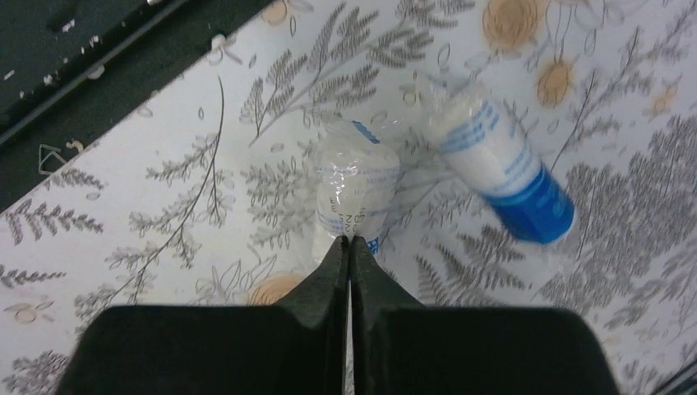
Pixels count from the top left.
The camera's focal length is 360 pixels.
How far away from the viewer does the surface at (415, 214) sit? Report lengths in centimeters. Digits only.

18.1

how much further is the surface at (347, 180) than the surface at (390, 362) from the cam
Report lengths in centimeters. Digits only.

10.4

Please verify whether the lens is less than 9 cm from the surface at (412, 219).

nope

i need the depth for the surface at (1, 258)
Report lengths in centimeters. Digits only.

15.0

